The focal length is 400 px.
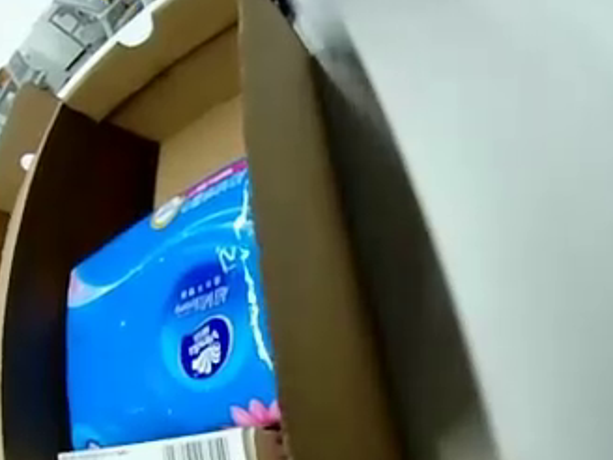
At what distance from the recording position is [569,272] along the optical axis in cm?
12.7

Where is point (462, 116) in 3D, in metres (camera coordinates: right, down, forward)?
(0.074, -0.059, 0.180)

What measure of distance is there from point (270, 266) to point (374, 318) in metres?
0.084

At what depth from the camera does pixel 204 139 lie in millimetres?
268

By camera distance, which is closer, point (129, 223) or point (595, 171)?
point (595, 171)

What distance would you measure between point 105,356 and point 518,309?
167mm

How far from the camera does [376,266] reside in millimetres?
167

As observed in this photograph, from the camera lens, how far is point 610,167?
13.4 centimetres

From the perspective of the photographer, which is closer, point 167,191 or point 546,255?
point 546,255

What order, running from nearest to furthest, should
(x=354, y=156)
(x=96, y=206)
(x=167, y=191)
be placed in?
(x=354, y=156), (x=96, y=206), (x=167, y=191)

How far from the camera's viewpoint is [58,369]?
0.535 feet

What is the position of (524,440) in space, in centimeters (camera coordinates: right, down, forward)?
(7.7, 7.2, 11.0)

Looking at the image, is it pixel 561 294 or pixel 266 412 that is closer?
pixel 266 412

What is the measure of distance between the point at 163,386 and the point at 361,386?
0.067m

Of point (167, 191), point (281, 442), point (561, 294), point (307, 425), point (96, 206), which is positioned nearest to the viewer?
point (307, 425)

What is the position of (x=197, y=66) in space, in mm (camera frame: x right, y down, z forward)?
(-75, -113, 246)

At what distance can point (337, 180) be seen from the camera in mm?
192

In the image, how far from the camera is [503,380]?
12.3 cm

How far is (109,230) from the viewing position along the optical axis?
9.16 inches

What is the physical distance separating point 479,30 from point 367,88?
7.9cm

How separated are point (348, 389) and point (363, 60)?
19.9cm

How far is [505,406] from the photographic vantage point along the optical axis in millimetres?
118

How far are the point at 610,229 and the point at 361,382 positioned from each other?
11.7 centimetres
